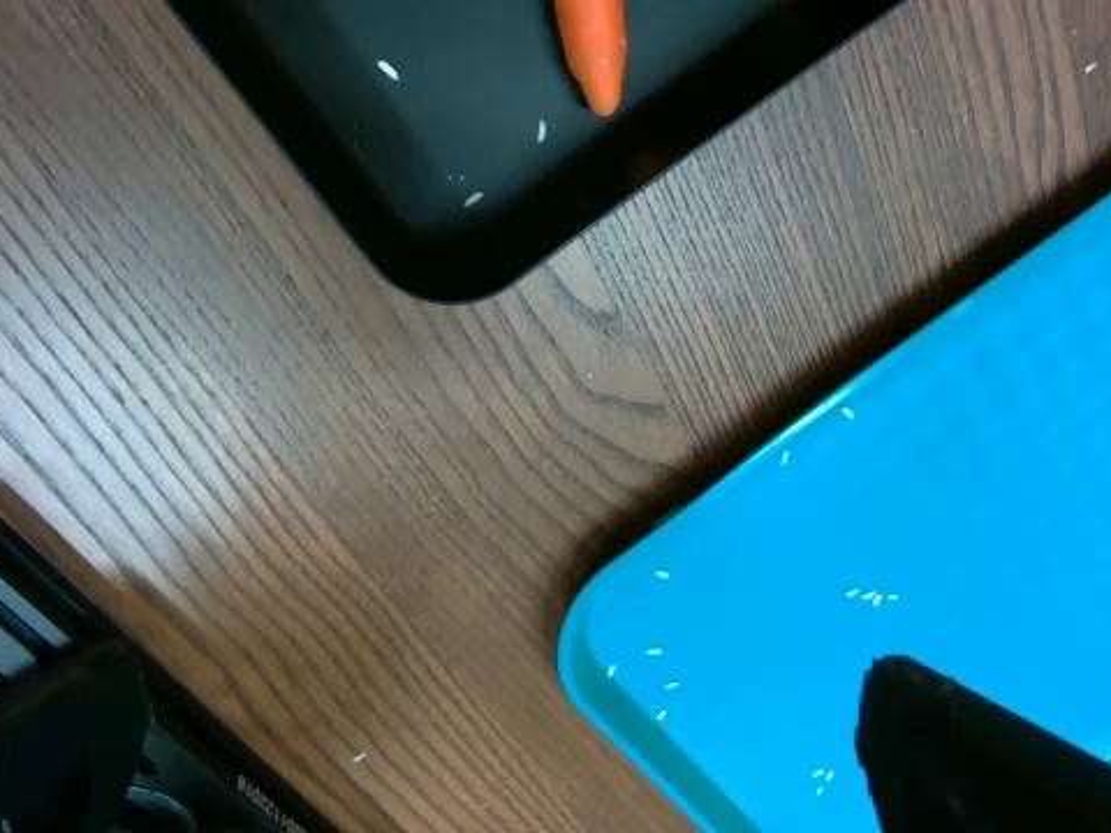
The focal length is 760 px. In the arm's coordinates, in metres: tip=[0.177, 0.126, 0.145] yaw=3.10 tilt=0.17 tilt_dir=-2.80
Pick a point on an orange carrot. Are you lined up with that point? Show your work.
Orange carrot: at (589, 42)
Spot straight below the gripper: (427, 337)
Error right in the picture ≈ 0.044 m
Error up in the picture ≈ 0.084 m
Picture right, in the arm's axes = (cos(yaw), sin(yaw)) = (cos(3.10), sin(3.10)) = (-0.999, 0.042)
Picture up, in the arm's axes = (-sin(yaw), cos(yaw)) = (-0.042, -0.999)
Move = error right * picture right + error up * picture up = 0.044 * (-0.999, 0.042) + 0.084 * (-0.042, -0.999) = (-0.047, -0.082) m
Goal = tip + move = (0.177, 0.126) + (-0.047, -0.082) = (0.130, 0.044) m
Distance to move = sqrt((-0.047)^2 + (-0.082)^2) = 0.095 m
Lined up (within 0.02 m)? 0.095 >= 0.02, so no
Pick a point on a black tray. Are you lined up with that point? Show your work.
Black tray: at (454, 160)
Spot straight below the gripper: (427, 337)
Error right in the picture ≈ 0.010 m
Error up in the picture ≈ 0.053 m
Picture right, in the arm's axes = (cos(yaw), sin(yaw)) = (cos(3.10), sin(3.10)) = (-0.999, 0.042)
Picture up, in the arm's axes = (-sin(yaw), cos(yaw)) = (-0.042, -0.999)
Move = error right * picture right + error up * picture up = 0.010 * (-0.999, 0.042) + 0.053 * (-0.042, -0.999) = (-0.012, -0.053) m
Goal = tip + move = (0.177, 0.126) + (-0.012, -0.053) = (0.165, 0.073) m
Distance to move = sqrt((-0.012)^2 + (-0.053)^2) = 0.054 m
Lined up (within 0.02 m)? 0.054 >= 0.02, so no
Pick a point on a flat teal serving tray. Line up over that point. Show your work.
Flat teal serving tray: at (966, 510)
Spot straight below the gripper: (427, 337)
Error right in the picture ≈ 0.207 m
Error up in the picture ≈ -0.076 m
Picture right, in the arm's axes = (cos(yaw), sin(yaw)) = (cos(3.10), sin(3.10)) = (-0.999, 0.042)
Picture up, in the arm's axes = (-sin(yaw), cos(yaw)) = (-0.042, -0.999)
Move = error right * picture right + error up * picture up = 0.207 * (-0.999, 0.042) + (-0.076) * (-0.042, -0.999) = (-0.204, 0.085) m
Goal = tip + move = (0.177, 0.126) + (-0.204, 0.085) = (-0.027, 0.211) m
Distance to move = sqrt((-0.204)^2 + 0.085^2) = 0.221 m
Lined up to begin with (within 0.02 m)? 0.221 >= 0.02, so no
